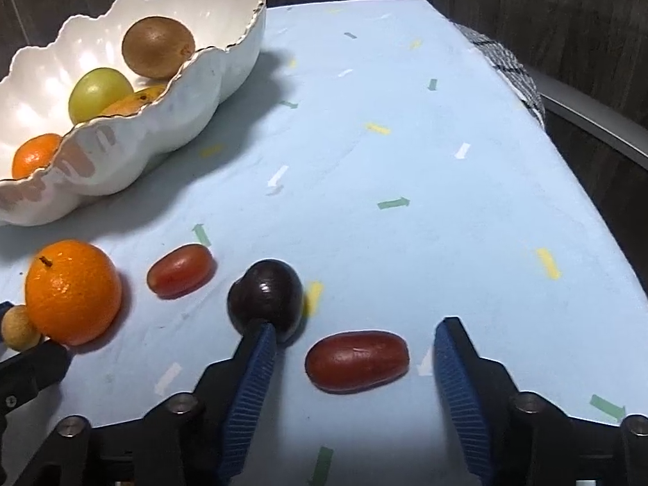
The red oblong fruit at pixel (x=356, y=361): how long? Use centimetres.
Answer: 3.3 centimetres
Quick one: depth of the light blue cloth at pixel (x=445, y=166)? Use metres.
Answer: 0.189 metres
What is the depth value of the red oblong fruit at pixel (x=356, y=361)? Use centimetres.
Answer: 11.5 centimetres
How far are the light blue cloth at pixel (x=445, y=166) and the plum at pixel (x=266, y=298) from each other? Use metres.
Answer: 0.111 metres
